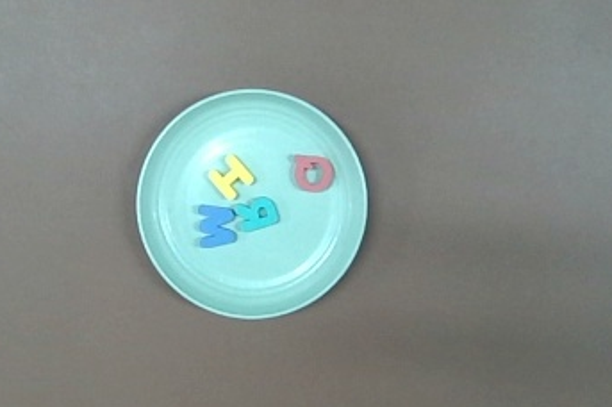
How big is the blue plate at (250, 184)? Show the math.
Actual span ≈ 20.0 cm
Opposite edges: (136, 204), (366, 204)
Apparent span = 366 - 136 = 230 px
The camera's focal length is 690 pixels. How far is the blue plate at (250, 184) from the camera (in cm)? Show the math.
Depth = focal length × actual span / apparent span = 690 × 20.0 / 230 = 60.0 cm
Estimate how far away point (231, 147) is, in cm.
61.1
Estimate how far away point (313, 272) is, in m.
0.621
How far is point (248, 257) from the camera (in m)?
0.627
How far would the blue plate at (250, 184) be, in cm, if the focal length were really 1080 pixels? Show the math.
Depth = focal length × actual span / apparent span = 1080 × 20.0 / 230 = 93.9 cm
